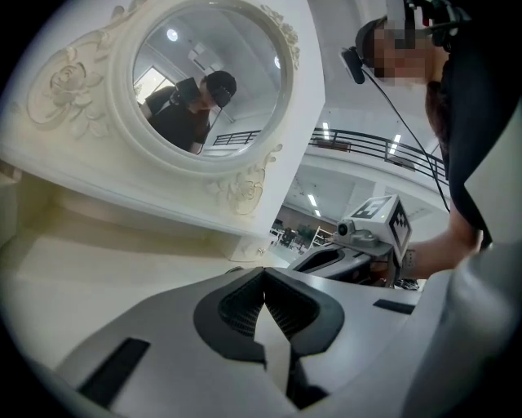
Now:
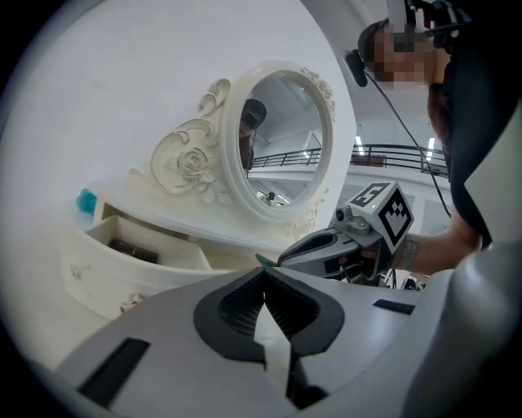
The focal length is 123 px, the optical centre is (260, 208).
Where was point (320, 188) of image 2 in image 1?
[270, 141]
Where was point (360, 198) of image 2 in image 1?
moved
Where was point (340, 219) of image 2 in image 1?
moved
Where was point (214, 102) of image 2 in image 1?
moved
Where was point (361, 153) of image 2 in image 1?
[326, 137]
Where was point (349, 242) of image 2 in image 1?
moved
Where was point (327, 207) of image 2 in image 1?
[281, 173]
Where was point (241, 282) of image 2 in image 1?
on the gripper
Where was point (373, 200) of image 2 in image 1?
moved
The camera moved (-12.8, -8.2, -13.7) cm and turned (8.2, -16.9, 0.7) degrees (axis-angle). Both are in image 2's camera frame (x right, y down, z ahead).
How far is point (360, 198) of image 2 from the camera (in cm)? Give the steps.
In image 1: it moved, so can't triangulate
Estimated depth: about 14.8 cm
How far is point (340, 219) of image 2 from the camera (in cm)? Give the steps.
In image 1: it moved, so can't triangulate
Estimated depth: about 17.0 cm
